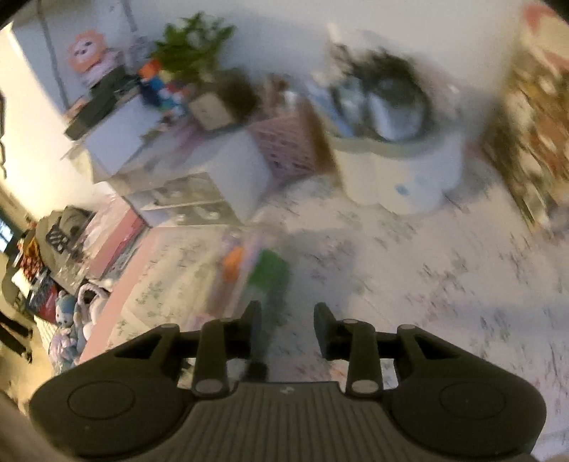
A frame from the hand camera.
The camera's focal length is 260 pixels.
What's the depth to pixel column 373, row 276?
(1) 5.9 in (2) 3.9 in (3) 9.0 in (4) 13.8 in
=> (3) 9.0 in
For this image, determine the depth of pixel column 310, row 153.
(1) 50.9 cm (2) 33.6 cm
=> (2) 33.6 cm
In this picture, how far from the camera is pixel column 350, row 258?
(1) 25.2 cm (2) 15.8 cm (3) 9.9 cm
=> (1) 25.2 cm
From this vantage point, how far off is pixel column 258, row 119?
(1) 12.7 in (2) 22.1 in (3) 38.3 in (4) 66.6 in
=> (1) 12.7 in
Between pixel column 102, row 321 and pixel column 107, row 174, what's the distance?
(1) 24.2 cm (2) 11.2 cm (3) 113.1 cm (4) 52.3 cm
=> (1) 24.2 cm
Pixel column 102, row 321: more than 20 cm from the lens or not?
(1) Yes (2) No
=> (1) Yes
